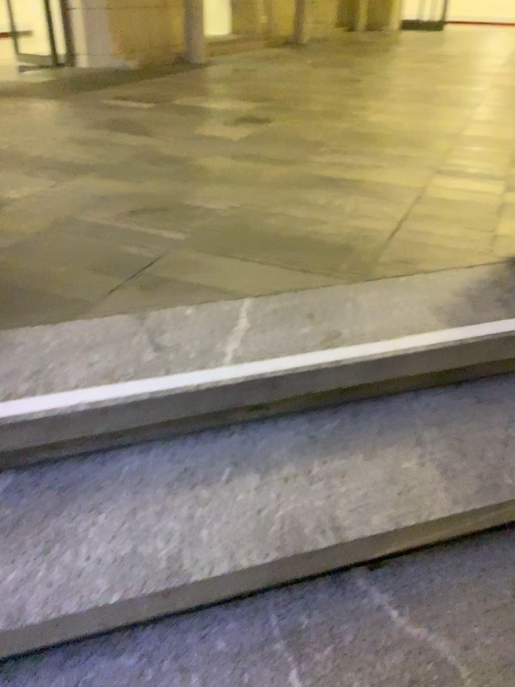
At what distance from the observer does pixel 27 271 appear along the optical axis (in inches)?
64.9

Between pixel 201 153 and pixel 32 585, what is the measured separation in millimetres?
2309

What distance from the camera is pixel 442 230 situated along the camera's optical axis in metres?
1.97

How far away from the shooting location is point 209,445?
125cm

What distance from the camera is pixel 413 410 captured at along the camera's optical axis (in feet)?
4.48

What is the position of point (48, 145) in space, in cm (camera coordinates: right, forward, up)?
(-107, 296, 98)

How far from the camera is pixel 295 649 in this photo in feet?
3.37

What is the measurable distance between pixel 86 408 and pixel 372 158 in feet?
7.13

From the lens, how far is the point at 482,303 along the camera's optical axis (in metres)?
1.51

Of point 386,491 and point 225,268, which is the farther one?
point 225,268

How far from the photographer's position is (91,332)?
1.36 metres

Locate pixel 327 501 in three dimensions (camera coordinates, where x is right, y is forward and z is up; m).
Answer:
(0.14, 1.12, -0.32)

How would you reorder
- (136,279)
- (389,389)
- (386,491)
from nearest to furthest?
(386,491) → (389,389) → (136,279)

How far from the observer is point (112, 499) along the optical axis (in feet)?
3.67

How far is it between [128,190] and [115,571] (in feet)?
5.45

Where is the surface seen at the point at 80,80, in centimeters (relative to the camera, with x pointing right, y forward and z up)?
(-151, 494, 220)

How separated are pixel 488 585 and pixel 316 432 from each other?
46 cm

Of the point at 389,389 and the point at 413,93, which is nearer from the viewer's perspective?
the point at 389,389

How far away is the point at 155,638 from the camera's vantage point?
1040 millimetres

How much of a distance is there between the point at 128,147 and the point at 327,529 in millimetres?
2397

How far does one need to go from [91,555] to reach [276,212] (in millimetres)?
1428

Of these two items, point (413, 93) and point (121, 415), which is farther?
point (413, 93)

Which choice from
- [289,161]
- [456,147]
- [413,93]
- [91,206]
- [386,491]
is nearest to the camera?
[386,491]
